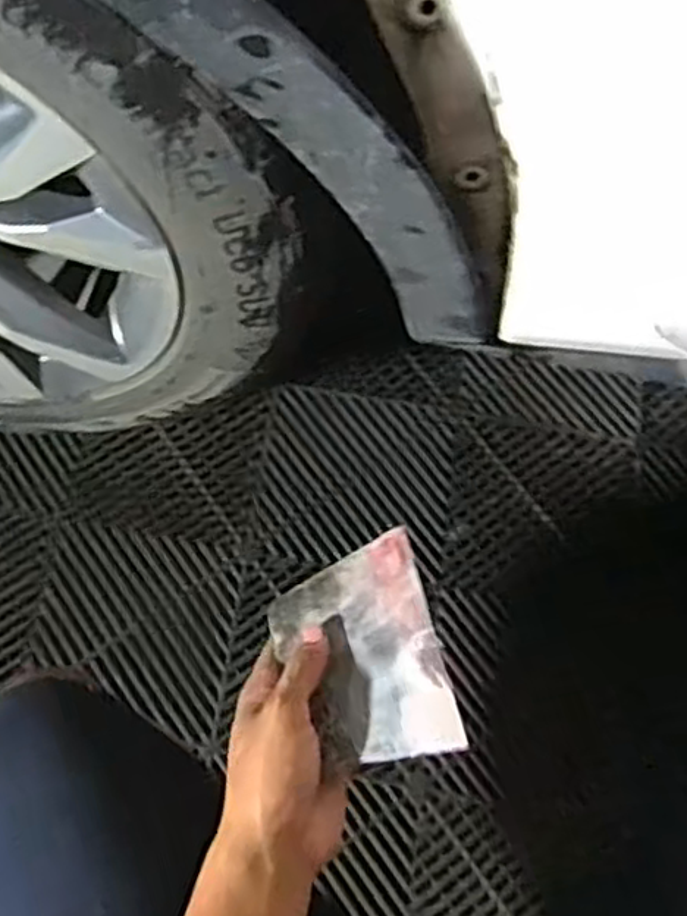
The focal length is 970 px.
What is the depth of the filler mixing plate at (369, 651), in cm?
57.9
